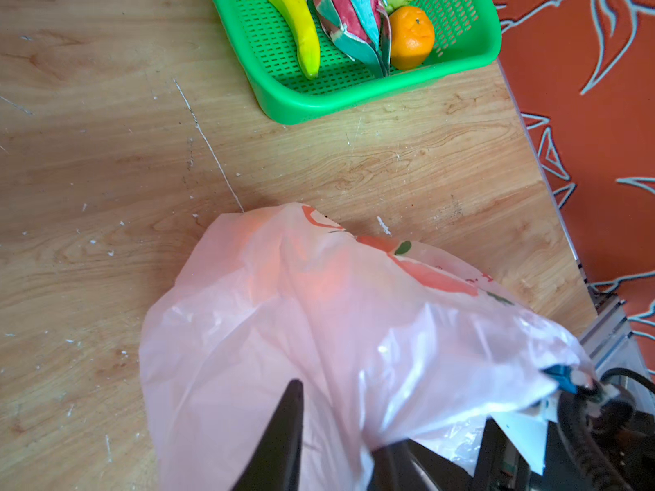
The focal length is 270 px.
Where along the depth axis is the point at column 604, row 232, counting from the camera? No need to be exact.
548 mm
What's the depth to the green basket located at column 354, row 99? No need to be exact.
268 mm
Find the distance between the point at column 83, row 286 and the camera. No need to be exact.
246 mm
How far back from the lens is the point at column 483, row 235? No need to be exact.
444 mm
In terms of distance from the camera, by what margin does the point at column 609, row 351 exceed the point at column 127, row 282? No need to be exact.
266 mm
